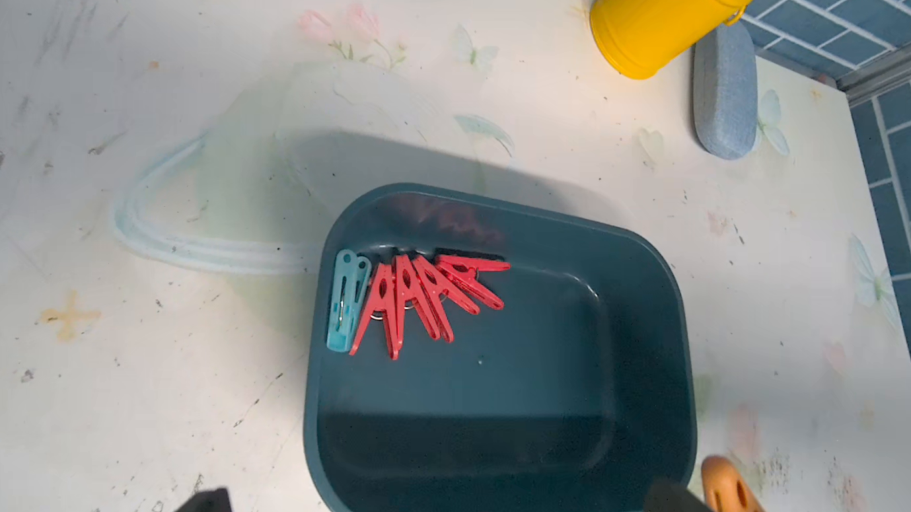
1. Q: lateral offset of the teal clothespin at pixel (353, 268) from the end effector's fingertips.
Approximately 5.0 centimetres left.
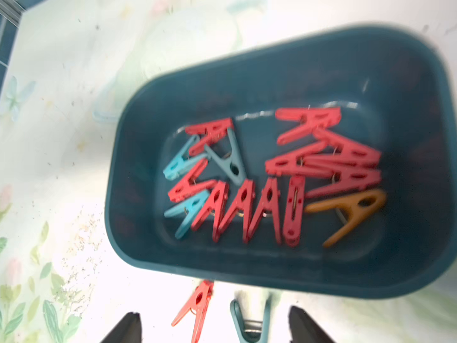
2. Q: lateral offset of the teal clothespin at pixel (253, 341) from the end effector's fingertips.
Approximately 3.7 centimetres right.
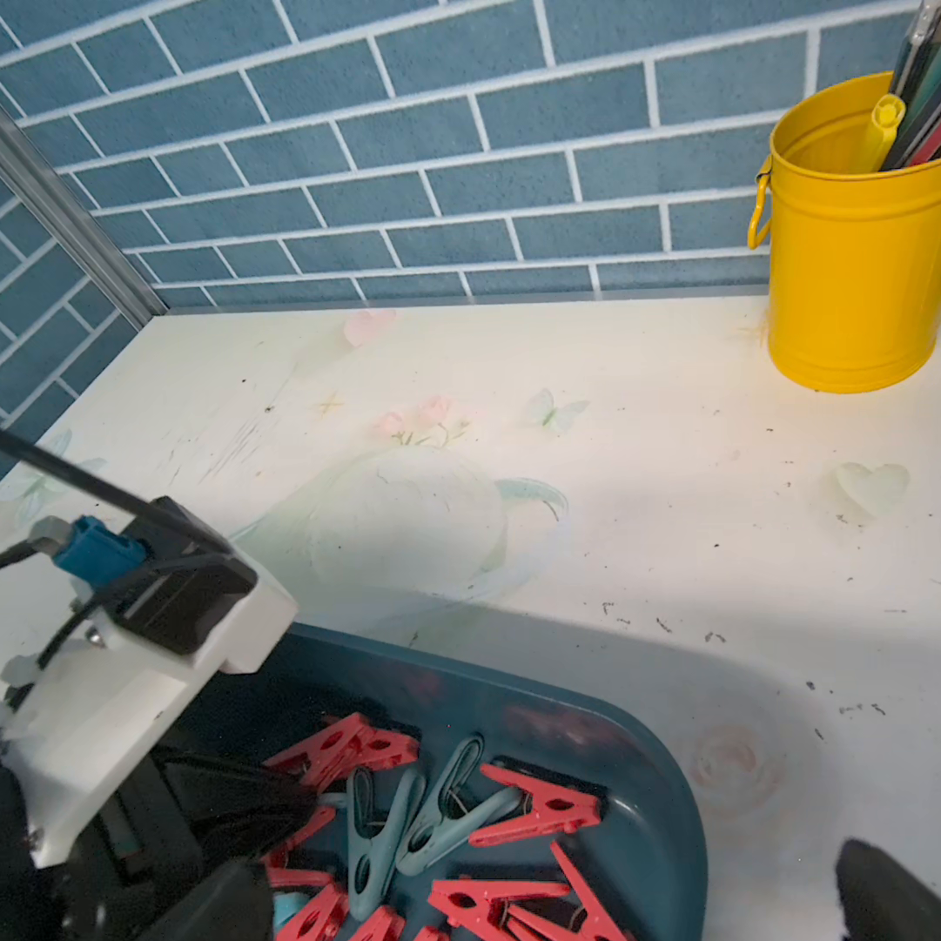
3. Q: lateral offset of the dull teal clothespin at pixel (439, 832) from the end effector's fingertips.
Approximately 4.4 centimetres left.
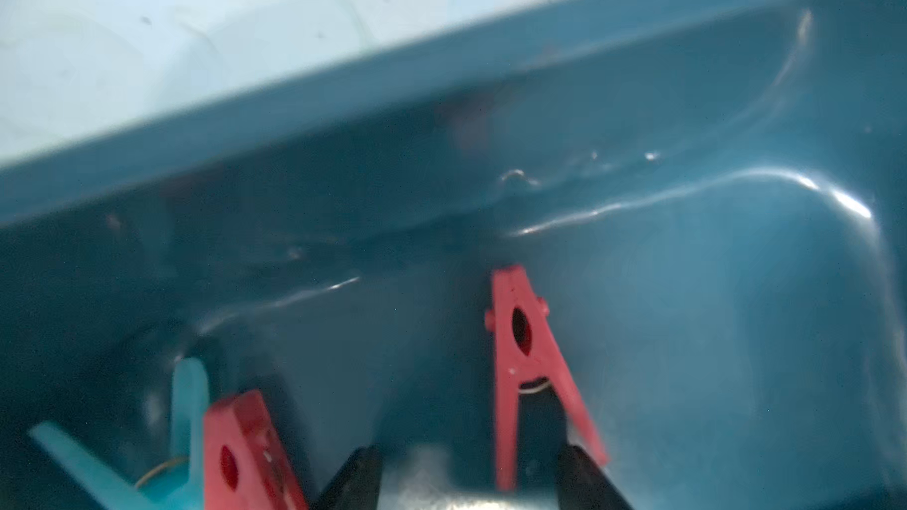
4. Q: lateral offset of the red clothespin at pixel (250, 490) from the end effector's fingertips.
Approximately 5.4 centimetres left.
